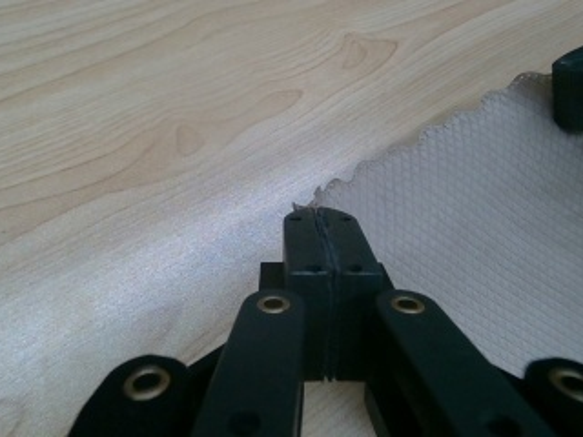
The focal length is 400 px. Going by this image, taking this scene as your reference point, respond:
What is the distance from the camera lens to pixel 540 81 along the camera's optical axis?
0.13m

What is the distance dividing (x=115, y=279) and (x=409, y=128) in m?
0.14

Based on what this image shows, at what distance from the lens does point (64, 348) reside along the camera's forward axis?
4.71 inches

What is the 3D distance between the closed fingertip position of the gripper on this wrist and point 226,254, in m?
0.04

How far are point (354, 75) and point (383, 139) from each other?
0.04 meters

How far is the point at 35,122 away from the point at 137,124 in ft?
0.13

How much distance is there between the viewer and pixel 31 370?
4.54 inches

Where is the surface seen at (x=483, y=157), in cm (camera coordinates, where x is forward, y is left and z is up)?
(13.4, -6.4, 2.0)

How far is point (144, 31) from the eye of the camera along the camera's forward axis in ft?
0.60

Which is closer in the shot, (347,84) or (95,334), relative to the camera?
(95,334)

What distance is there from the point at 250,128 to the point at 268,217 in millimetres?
43

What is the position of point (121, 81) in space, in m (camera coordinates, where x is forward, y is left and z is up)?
(0.167, 0.074, 0.060)

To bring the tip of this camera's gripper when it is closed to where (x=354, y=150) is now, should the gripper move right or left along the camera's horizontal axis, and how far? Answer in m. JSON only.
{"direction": "right", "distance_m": 0.021}

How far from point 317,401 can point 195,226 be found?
0.07 metres

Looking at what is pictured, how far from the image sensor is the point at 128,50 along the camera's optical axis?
0.577ft

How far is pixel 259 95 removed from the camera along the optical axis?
178 millimetres

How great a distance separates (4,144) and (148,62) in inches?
2.70

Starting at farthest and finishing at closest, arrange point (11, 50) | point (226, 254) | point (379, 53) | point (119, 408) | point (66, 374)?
point (379, 53) > point (11, 50) > point (226, 254) > point (66, 374) > point (119, 408)

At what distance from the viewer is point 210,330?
0.426 feet

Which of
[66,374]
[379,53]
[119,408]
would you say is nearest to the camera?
[119,408]

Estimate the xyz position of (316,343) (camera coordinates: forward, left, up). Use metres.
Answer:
(0.074, -0.005, -0.023)

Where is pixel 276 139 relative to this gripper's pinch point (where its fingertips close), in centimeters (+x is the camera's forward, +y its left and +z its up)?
(5.6, 1.3, 4.0)

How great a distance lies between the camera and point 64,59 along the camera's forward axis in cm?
16.7

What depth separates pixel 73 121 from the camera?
0.15 metres

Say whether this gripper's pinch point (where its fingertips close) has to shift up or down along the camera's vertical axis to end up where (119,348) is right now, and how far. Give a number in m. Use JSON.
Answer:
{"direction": "down", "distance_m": 0.035}

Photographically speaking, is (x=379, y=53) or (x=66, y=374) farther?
(x=379, y=53)
